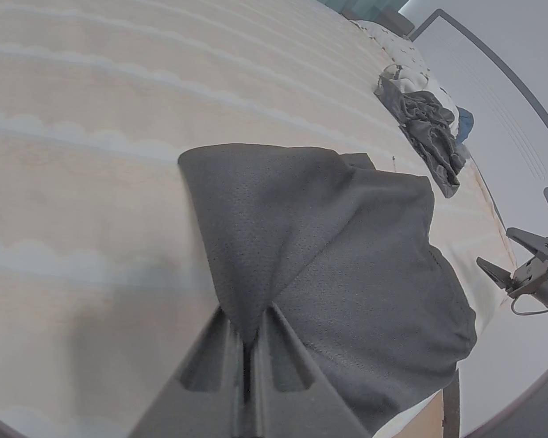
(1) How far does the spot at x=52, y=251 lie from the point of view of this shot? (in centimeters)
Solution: approximately 8 centimeters
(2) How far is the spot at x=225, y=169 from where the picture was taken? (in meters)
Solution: approximately 0.13 meters
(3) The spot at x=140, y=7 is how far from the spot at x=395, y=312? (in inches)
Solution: approximately 16 inches
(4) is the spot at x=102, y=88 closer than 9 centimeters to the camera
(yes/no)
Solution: no
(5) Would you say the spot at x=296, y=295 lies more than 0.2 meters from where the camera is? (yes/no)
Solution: no
